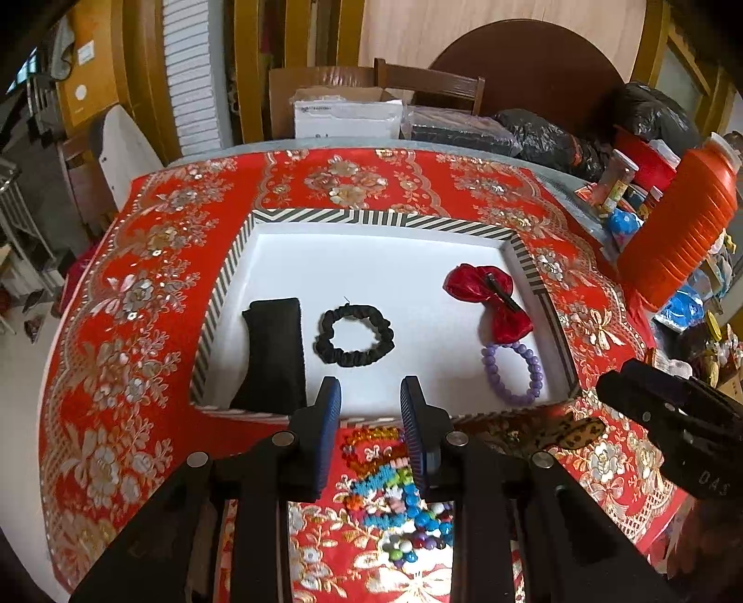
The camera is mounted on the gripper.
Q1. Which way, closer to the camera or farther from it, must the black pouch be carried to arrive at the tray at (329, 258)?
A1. farther

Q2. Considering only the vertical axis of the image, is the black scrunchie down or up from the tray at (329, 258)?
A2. down

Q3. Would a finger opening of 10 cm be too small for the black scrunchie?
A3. no

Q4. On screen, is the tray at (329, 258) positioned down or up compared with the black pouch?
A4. up

